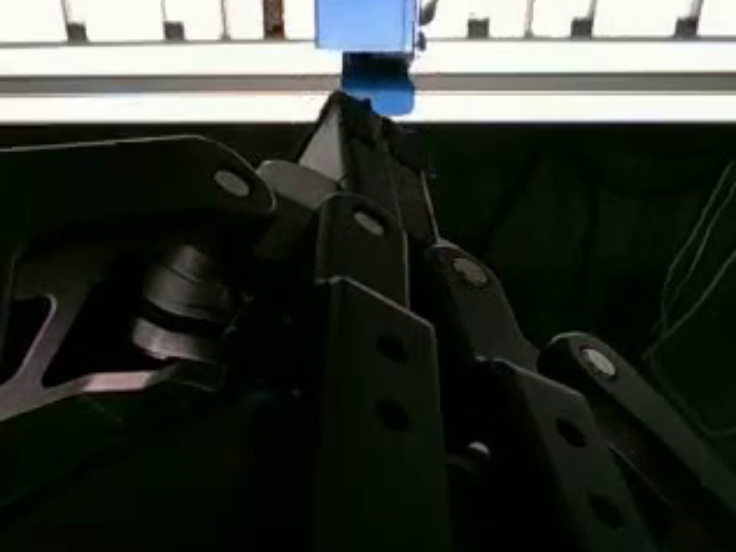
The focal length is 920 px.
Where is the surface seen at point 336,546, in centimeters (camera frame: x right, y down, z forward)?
(-0.2, 2.0, 6.8)

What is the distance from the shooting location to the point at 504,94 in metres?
0.373

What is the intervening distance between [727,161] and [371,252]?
135.5 cm

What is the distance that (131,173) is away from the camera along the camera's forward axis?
0.104m

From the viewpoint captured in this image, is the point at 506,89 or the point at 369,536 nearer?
the point at 369,536

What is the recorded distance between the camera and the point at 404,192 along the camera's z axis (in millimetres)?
144

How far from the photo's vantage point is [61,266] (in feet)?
0.306

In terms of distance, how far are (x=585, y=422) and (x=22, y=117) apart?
0.334 metres

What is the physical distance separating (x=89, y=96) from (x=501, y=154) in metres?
1.016

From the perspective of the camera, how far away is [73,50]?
0.359m

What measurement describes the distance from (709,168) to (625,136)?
140 mm

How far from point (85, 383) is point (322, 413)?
0.031 m

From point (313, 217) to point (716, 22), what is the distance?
0.946ft

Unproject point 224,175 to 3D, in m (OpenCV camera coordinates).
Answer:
(-0.018, -0.013, 0.115)

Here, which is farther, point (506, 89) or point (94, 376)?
point (506, 89)

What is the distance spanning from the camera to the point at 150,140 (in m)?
0.112

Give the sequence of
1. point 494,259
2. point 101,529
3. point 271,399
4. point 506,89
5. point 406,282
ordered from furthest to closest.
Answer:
point 494,259, point 506,89, point 406,282, point 271,399, point 101,529

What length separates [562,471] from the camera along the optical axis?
9.0cm

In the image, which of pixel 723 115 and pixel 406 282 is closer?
pixel 406 282

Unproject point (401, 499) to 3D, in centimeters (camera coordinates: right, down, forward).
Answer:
(0.3, 1.8, 7.7)

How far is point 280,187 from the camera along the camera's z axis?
13.1 cm

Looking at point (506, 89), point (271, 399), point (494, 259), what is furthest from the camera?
point (494, 259)

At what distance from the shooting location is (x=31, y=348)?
0.094 m
